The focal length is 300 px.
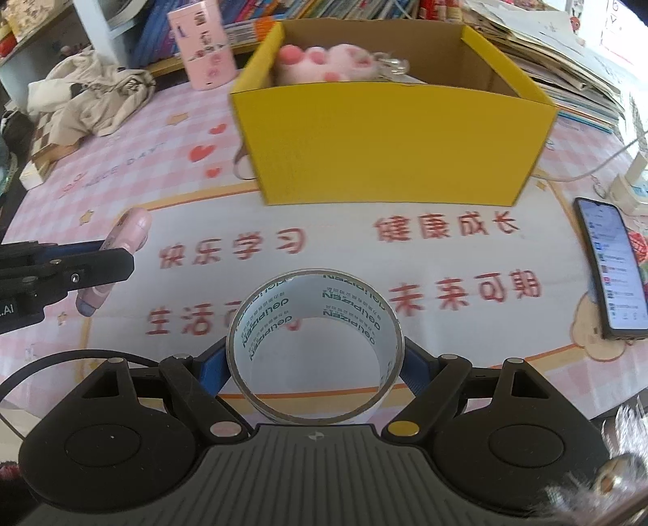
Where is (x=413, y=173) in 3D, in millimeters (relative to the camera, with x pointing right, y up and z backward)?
(80, 78, -226)

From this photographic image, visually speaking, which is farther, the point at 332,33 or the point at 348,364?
the point at 332,33

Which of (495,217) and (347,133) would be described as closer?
(347,133)

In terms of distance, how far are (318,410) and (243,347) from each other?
87 millimetres

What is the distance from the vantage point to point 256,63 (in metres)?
0.21

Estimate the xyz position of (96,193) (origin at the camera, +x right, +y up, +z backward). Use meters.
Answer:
(-0.303, 0.107, -0.335)

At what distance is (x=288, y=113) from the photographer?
185 millimetres

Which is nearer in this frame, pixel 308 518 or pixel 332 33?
pixel 308 518

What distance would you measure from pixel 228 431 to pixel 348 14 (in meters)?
0.67

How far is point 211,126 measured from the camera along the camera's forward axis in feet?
1.19

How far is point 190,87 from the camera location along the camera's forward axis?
453mm

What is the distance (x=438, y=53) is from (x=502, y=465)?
418mm

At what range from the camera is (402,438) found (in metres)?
0.05

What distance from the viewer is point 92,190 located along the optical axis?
34.1 centimetres

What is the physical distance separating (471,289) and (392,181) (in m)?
0.11

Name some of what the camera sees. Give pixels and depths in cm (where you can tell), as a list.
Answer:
- yellow box [389,150]: 20.7 cm
- phone [612,263]
- pink plush [324,61]: 24.8 cm

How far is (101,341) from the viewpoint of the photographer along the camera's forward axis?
22.5 centimetres

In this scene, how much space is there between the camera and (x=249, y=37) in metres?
0.43
